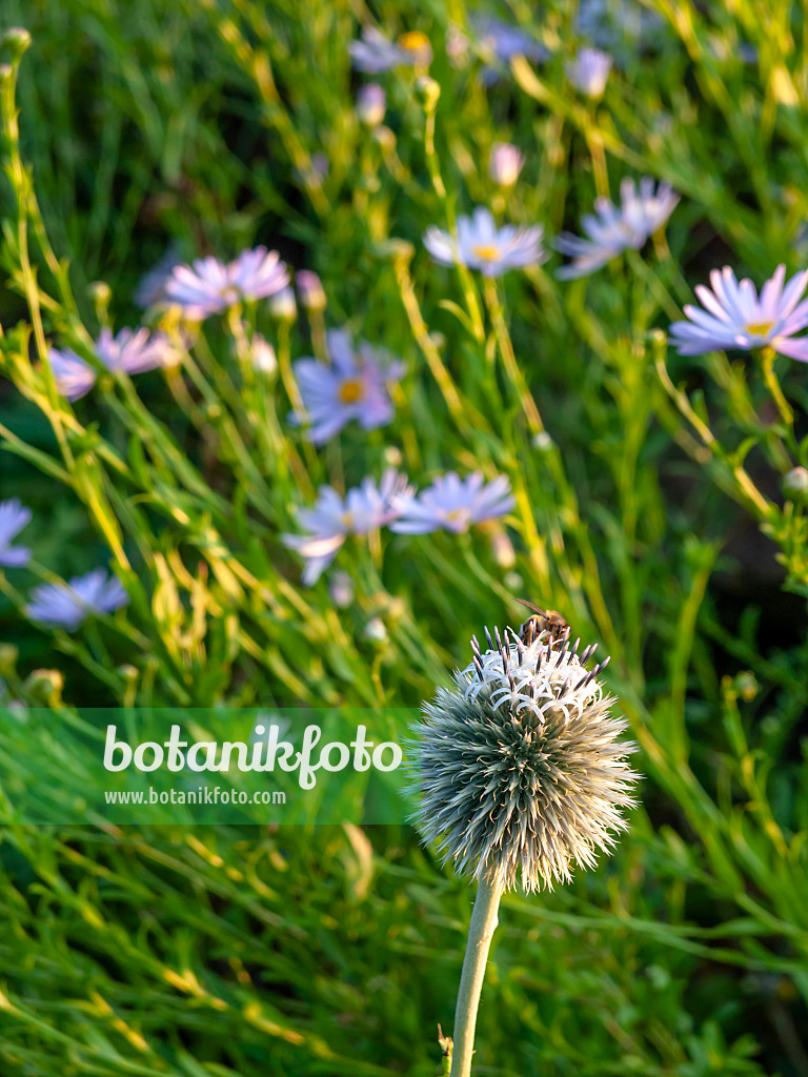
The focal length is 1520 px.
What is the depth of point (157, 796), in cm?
37.6
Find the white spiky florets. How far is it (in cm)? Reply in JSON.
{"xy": [524, 765], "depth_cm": 28.5}
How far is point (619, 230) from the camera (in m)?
0.451
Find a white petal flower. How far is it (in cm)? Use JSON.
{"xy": [486, 244], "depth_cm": 43.3}
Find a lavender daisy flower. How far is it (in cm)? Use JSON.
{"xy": [344, 520], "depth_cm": 39.4}
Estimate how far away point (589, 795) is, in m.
0.289
